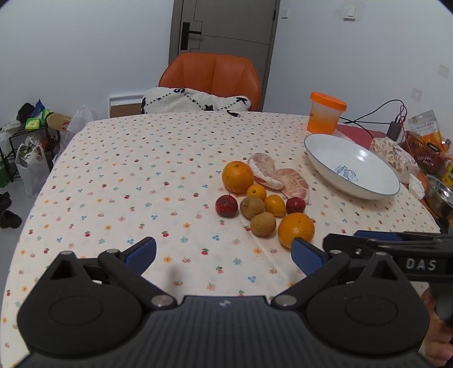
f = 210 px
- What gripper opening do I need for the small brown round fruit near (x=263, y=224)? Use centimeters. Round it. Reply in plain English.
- roughly 3 cm
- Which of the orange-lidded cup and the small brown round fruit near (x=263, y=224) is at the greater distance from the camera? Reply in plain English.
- I think the orange-lidded cup.
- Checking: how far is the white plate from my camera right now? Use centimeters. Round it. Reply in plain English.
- Looks like 38 cm.
